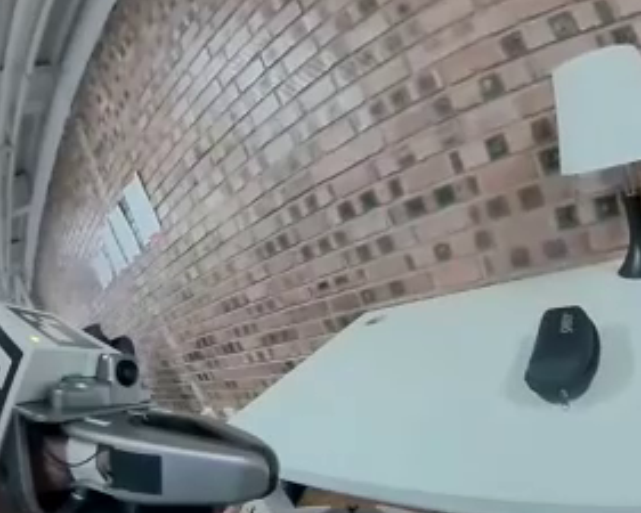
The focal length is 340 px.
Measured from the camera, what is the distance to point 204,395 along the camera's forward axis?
1.852 m

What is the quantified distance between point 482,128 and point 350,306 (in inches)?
23.35

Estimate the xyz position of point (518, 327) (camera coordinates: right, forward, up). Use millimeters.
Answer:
(308, 479, -99)

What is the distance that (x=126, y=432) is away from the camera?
0.142m

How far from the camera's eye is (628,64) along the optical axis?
37.7 cm

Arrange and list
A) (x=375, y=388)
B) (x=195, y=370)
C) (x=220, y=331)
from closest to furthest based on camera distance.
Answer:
1. (x=375, y=388)
2. (x=220, y=331)
3. (x=195, y=370)

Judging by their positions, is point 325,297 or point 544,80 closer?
point 544,80

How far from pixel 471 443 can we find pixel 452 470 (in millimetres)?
39

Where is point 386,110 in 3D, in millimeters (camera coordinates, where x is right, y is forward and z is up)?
(148, 808, 346)

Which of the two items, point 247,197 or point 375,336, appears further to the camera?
point 247,197

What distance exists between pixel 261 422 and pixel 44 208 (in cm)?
351.1

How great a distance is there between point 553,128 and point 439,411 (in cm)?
59.3

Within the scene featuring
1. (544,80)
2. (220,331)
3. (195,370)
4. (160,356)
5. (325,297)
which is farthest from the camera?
(160,356)

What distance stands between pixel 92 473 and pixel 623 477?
0.335 m

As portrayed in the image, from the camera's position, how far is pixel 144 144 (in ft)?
4.860

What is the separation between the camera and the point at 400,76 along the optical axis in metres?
0.767

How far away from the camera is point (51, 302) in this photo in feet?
12.990

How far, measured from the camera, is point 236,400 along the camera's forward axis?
1635 millimetres

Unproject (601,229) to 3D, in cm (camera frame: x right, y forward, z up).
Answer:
(54.9, 57.7, 8.2)

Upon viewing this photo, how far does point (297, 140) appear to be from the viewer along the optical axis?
985mm

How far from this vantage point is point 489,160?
69.3 centimetres

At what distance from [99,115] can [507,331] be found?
2086 millimetres

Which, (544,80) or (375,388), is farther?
(544,80)
